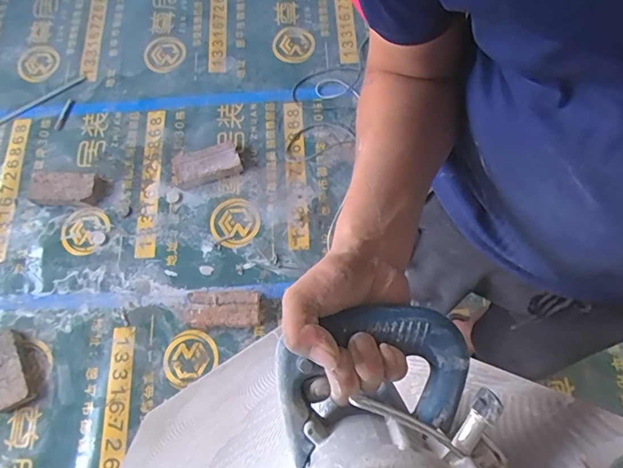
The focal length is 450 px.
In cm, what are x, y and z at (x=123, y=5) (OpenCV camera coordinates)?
(-78.2, -94.7, 181.3)

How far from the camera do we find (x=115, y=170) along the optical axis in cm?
148.0

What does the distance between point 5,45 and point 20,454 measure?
1.445 meters

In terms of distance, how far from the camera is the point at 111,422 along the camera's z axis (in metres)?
1.190

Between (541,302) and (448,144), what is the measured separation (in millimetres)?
242

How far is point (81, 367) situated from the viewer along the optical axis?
1249mm

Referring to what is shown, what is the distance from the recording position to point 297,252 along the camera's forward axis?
1.393m

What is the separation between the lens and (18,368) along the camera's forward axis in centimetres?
120.0

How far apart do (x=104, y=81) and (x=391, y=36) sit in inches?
62.05

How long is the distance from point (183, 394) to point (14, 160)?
97.5cm

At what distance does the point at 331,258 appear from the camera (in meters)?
0.329

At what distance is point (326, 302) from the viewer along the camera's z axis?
31.5cm

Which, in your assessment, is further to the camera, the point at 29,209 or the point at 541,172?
the point at 29,209

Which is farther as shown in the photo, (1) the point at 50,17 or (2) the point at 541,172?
(1) the point at 50,17

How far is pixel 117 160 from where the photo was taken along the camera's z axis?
4.897ft

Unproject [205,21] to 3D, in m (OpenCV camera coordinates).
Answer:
(-0.429, -0.852, 1.771)

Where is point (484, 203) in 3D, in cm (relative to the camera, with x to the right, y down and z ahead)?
(17.9, -3.2, 47.3)

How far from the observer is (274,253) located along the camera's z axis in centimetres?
138.6

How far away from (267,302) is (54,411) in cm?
65.6

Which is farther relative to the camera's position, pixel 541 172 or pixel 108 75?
pixel 108 75

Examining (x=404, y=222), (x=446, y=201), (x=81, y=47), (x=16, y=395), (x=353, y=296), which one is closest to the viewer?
(x=353, y=296)

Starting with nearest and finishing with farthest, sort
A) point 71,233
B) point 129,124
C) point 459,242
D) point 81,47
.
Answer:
1. point 459,242
2. point 71,233
3. point 129,124
4. point 81,47

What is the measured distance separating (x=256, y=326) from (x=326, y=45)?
1.080 m
